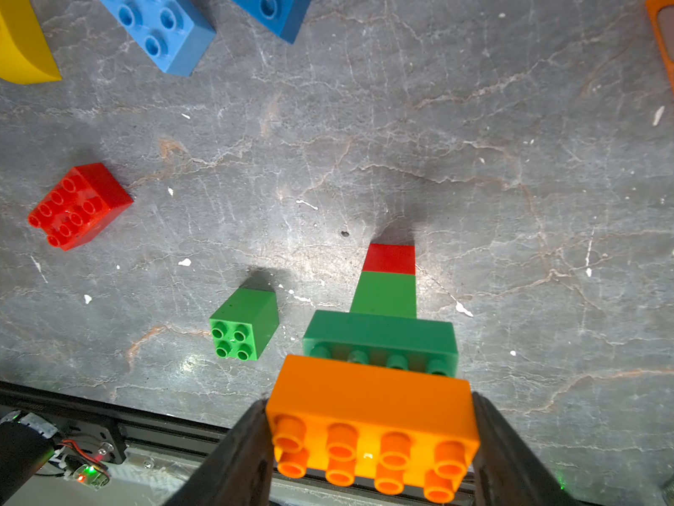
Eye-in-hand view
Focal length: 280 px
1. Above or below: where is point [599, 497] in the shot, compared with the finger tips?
Point [599, 497] appears below the finger tips in the shot.
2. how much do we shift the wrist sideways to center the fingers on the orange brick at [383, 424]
About 0.3 centimetres right.
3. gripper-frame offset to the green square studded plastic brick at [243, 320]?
Move the gripper 9.0 centimetres left, 3.9 centimetres down and 9.3 centimetres forward.
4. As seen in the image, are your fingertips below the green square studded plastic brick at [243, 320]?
Yes.
